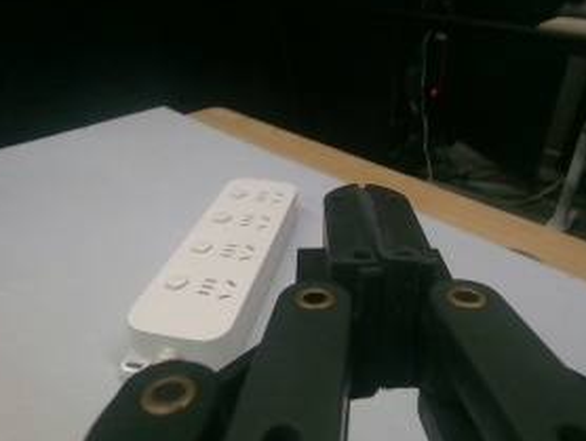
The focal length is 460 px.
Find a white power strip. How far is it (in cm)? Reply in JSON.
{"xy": [194, 309], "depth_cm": 29.2}
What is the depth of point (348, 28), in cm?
161.6
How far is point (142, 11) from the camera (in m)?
1.19
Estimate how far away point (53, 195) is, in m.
0.47
